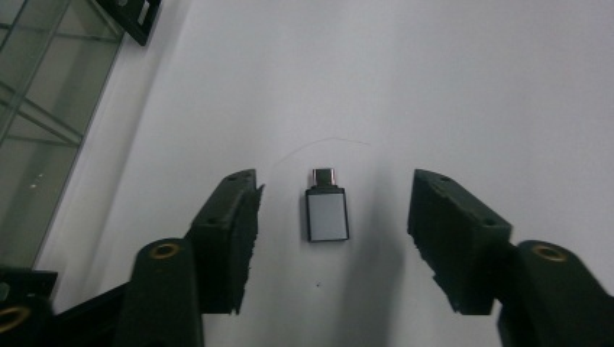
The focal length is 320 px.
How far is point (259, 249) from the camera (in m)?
0.113
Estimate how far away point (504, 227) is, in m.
0.065
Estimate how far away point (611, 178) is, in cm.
12.6
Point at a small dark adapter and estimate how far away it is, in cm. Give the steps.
Position in the image: (325, 195)
Opposite edges: (323, 170), (329, 240)
Size in the image = √((329 - 323)² + (240 - 170)²) = 70 px
True size ≈ 2.6 cm
Distance from the camera = focal length × true size / size in the image = 320 × 2.6 / 70 = 11.9 cm
